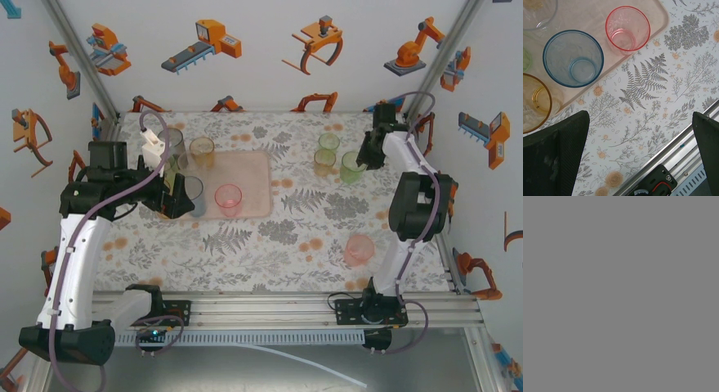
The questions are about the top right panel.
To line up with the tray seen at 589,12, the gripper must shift left.
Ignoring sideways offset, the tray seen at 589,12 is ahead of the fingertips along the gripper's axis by 301 millimeters.
